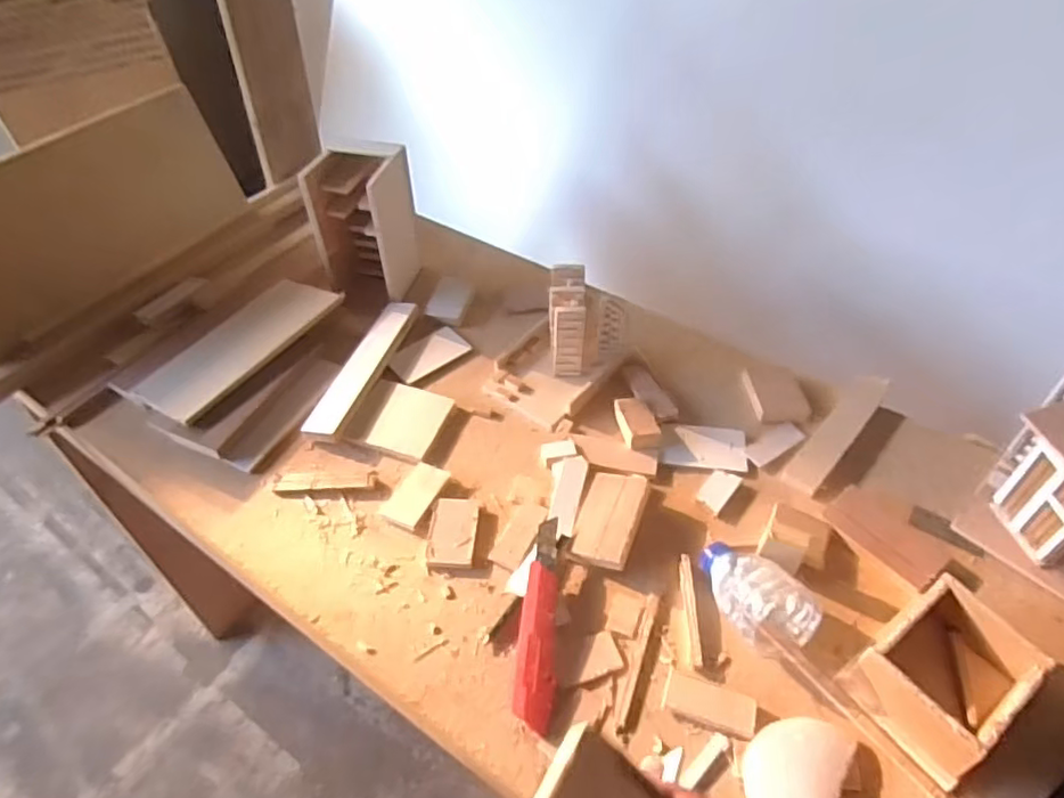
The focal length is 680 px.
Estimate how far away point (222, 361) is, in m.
0.791
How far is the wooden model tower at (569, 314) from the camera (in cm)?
76.6
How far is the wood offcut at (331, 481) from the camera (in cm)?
68.7
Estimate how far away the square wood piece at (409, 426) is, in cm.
73.9
